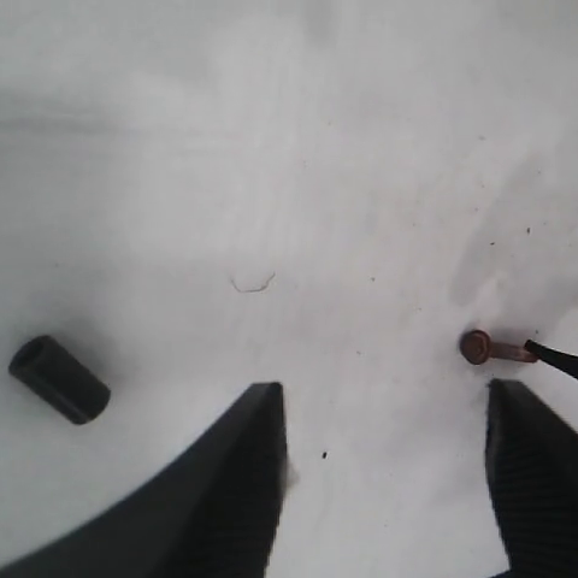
Prompt: How far is the sleeve @ (59, 379) away from the bolt @ (487, 347)?
a. 1090 millimetres
b. 2370 millimetres
c. 501 millimetres
d. 230 millimetres
Response: d. 230 millimetres

Prompt: Give an estimate of the overall length of the sleeve @ (59, 379).
a. 22 millimetres
b. 39 millimetres
Response: b. 39 millimetres

Prompt: I'd like the distance from the camera to the sleeve @ (59, 379).
a. 226 millimetres
b. 411 millimetres
Response: a. 226 millimetres

Prompt: please estimate depth for the bolt @ (487, 347)
a. 202 millimetres
b. 362 millimetres
Response: b. 362 millimetres

